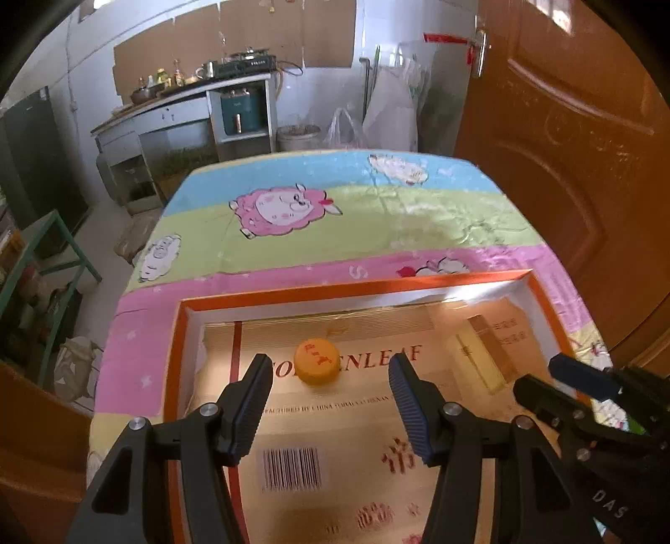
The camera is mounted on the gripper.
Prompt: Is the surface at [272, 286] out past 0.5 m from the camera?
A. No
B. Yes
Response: A

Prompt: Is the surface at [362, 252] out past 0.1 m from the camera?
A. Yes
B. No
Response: A

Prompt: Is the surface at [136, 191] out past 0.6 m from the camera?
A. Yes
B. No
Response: A

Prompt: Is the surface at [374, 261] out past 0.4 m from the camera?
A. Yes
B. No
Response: B

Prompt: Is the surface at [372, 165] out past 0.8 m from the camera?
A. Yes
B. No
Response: B

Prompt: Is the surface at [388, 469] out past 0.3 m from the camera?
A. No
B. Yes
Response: A

